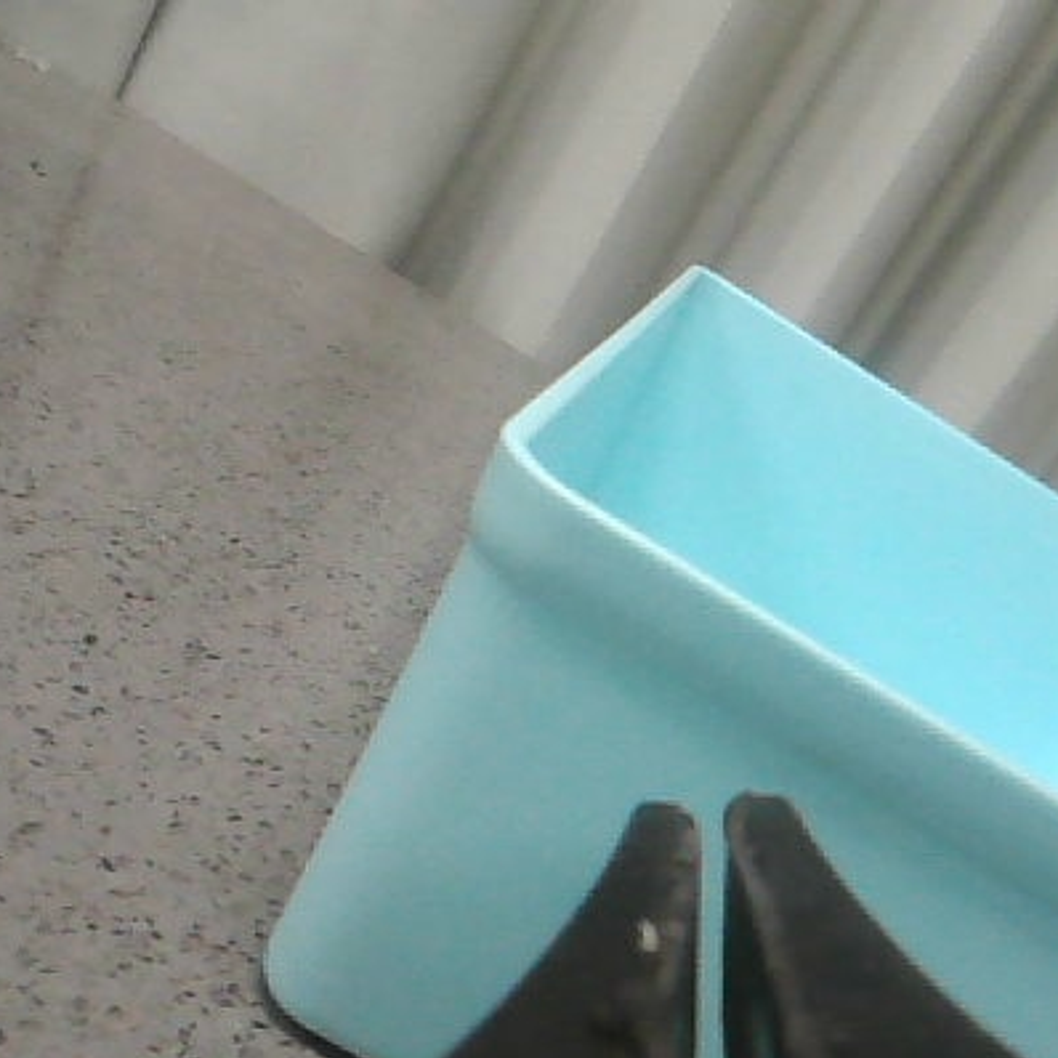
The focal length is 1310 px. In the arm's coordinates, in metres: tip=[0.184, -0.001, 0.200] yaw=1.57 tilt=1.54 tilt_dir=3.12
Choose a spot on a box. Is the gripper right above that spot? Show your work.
Box: at (921, 668)
Spot straight below the gripper: below the image
Error right in the image ≈ 0.149 m
Error up in the image ≈ 0.337 m
Image right, in the arm's axes = (cos(yaw), sin(yaw)) = (cos(1.57), sin(1.57)) = (0.001, 1.000)
Image up, in the arm's axes = (-sin(yaw), cos(yaw)) = (-1.000, 0.001)
Move = error right × image right + error up × image up = 0.149 × (0.001, 1.000) + 0.337 × (-1.000, 0.001) = (-0.337, 0.149) m
New position = tip + move = (0.184, -0.001) + (-0.337, 0.149) = (-0.153, 0.148) m
Distance to move = √((-0.337)² + 0.149²) = 0.368 m
Lined up (within 0.02 m)? 0.368 ≥ 0.02, so no
